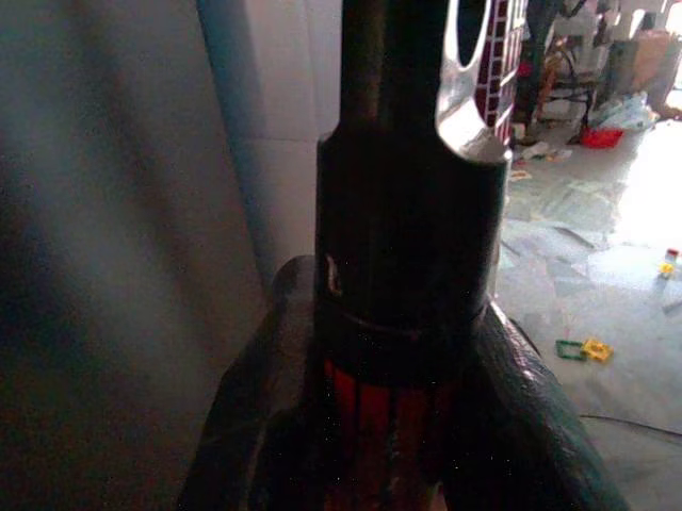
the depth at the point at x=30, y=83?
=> 36.1 cm.
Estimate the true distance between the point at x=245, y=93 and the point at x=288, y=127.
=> 8.9 cm.
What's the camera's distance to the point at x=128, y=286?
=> 48.7 cm.
